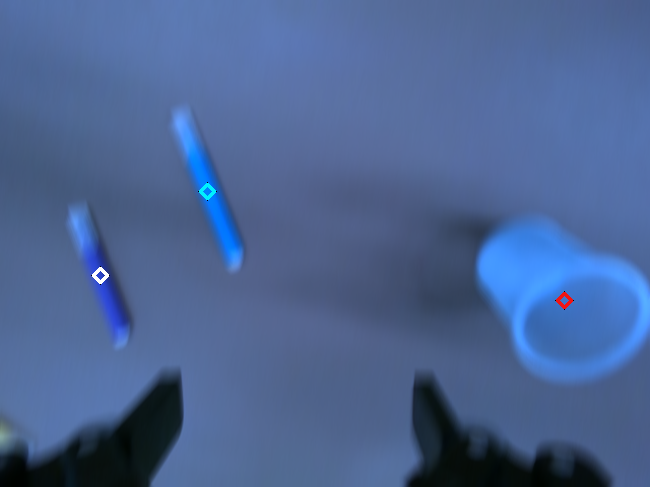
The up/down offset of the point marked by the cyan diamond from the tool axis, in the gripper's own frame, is 8.5 cm up.
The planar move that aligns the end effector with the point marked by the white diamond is 19.7 cm left and 0.9 cm up.
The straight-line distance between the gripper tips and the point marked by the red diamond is 27.5 cm.
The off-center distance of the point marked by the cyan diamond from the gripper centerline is 8.8 cm left.
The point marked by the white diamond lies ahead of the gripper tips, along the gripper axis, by 20.0 cm.
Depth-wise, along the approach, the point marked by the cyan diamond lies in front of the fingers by 17.9 cm.
